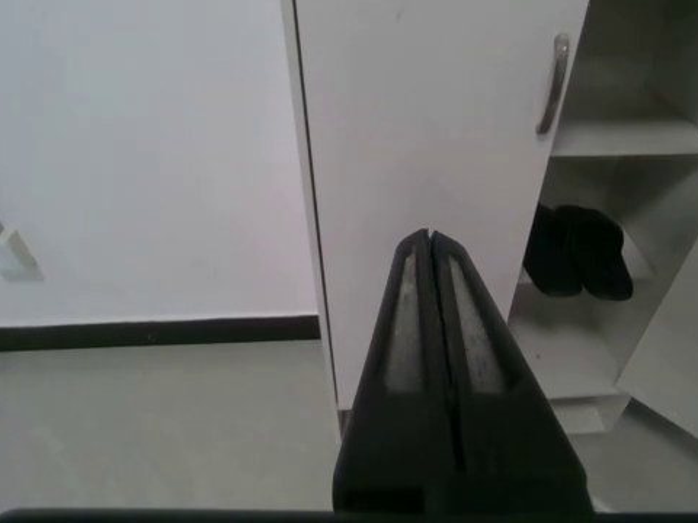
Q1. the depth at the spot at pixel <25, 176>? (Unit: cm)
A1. Around 76.6 cm.

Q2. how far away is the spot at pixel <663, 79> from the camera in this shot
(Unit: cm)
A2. Around 61.7 cm.

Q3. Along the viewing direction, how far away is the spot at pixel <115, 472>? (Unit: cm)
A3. Around 83.2 cm.

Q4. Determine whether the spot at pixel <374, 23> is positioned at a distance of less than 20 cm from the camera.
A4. No.

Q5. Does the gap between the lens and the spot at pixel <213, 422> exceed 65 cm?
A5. Yes.

